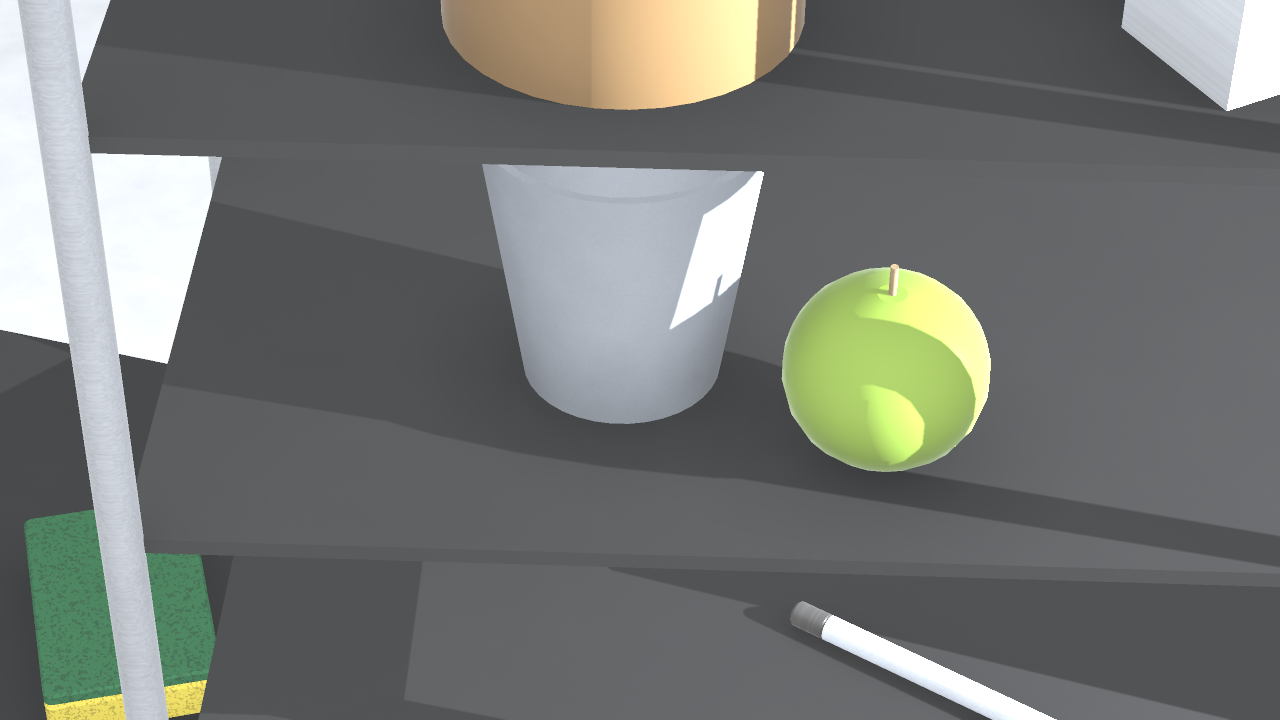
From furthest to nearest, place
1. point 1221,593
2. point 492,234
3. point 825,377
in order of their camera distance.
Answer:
point 1221,593 → point 492,234 → point 825,377

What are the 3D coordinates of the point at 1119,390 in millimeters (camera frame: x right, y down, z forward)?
(155, 10, 889)

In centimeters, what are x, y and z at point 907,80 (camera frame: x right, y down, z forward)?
(7.4, -7.7, 76.3)

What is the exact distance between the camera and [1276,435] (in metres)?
0.872

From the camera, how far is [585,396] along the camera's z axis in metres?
0.866

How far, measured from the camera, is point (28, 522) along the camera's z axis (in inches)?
48.66

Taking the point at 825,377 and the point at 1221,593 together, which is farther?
the point at 1221,593

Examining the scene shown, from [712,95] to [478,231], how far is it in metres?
0.214

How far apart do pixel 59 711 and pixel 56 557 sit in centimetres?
8.6

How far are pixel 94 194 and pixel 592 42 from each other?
0.464 feet

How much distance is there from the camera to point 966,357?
2.711 feet

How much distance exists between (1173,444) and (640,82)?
23.2 cm

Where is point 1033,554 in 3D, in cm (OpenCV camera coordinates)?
(11.8, 5.8, 82.8)

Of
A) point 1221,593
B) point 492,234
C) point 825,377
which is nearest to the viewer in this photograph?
point 825,377

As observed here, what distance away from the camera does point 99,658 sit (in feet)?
3.837

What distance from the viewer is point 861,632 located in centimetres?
99.5

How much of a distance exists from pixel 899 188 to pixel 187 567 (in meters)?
0.406

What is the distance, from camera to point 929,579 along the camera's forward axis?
103.1 centimetres

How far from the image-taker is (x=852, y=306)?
828 mm

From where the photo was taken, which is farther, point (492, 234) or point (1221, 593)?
point (1221, 593)

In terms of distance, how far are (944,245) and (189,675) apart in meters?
0.404

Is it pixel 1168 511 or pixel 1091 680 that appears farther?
pixel 1091 680

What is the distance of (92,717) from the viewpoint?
1165mm
